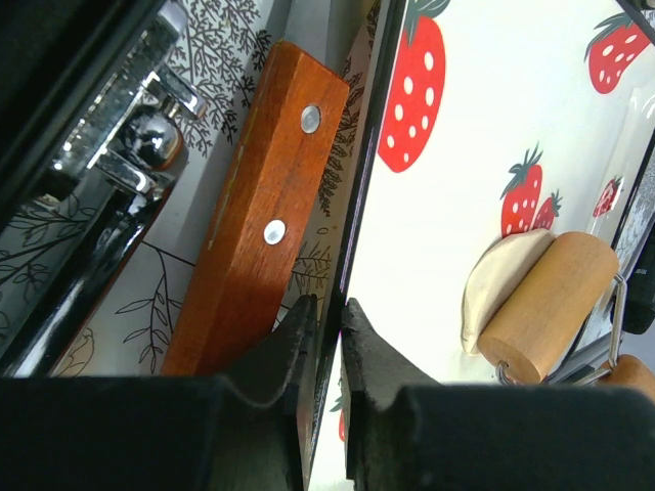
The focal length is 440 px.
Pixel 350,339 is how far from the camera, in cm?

around 10.3 centimeters

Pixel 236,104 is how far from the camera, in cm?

around 11.2 centimeters

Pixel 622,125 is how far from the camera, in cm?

around 32.8 centimeters

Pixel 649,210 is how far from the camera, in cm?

around 51.7 centimeters

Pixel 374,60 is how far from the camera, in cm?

around 12.6 centimeters

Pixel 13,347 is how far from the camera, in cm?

around 8.9 centimeters

